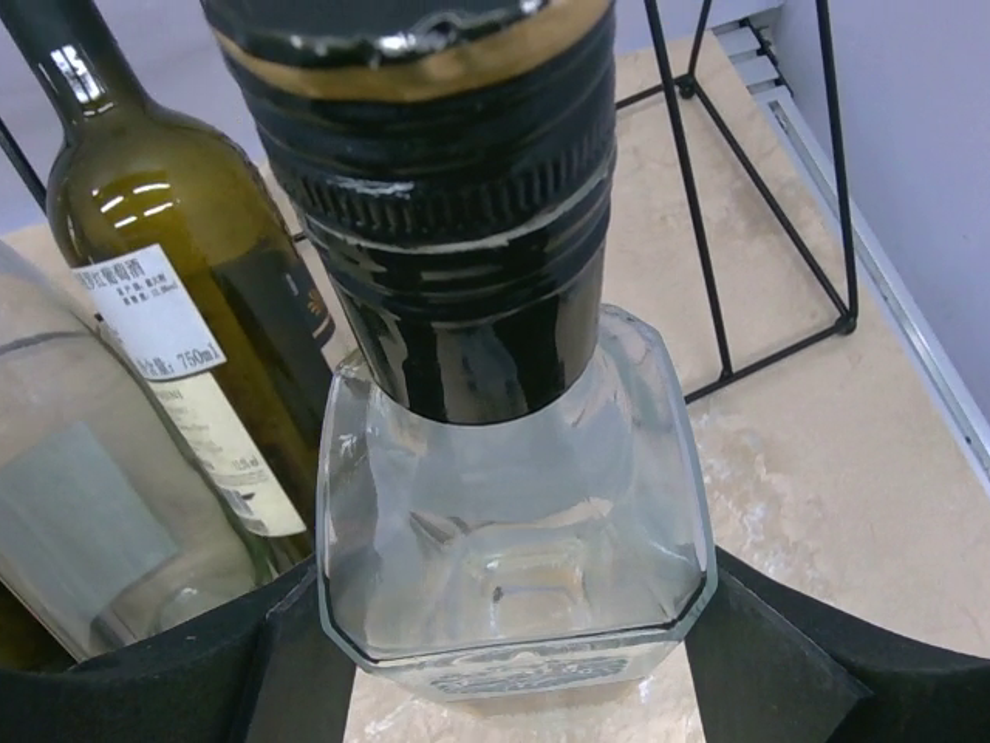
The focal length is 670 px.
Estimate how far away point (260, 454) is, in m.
0.257
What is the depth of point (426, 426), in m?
0.092
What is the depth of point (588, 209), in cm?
6.7
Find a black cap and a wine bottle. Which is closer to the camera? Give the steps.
Black cap: pixel (432, 107), depth ≈ 5.2 cm
Wine bottle: pixel (163, 215), depth ≈ 22.1 cm
Comparison: 5.2 < 22.1
Closer to the camera: black cap
